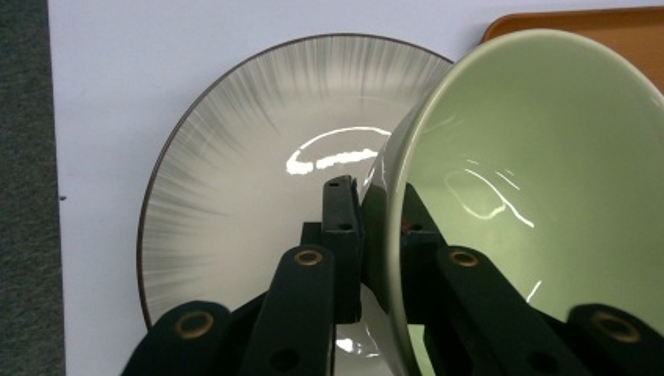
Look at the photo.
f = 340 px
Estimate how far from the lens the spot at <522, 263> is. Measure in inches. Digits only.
6.2
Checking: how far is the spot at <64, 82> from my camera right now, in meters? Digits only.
0.154
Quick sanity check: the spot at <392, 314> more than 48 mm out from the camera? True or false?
True.
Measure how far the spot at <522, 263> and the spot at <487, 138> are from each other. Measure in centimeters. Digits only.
6.1
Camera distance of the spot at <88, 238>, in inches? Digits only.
5.6
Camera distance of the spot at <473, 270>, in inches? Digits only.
2.7
